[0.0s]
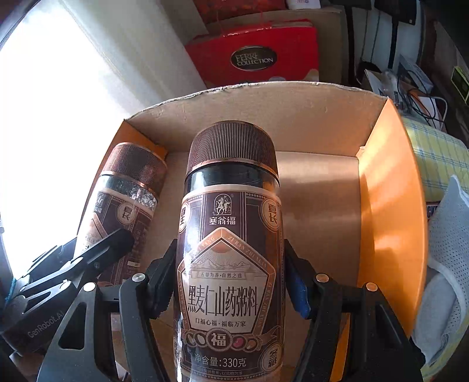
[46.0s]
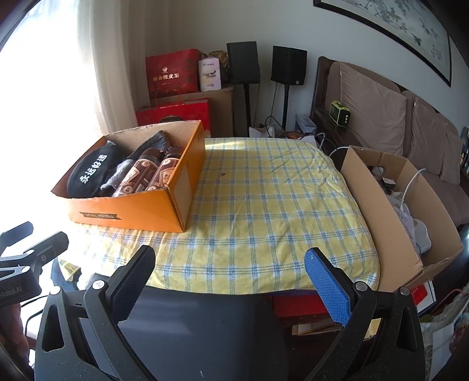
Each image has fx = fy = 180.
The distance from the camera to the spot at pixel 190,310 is 20 cm.
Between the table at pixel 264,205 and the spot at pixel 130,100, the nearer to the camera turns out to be the table at pixel 264,205.
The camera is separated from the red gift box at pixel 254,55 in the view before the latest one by 34 cm.
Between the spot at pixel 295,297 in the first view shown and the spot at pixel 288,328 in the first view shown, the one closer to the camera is the spot at pixel 295,297 in the first view shown.
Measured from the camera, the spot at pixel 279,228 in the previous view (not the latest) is 9 cm away.
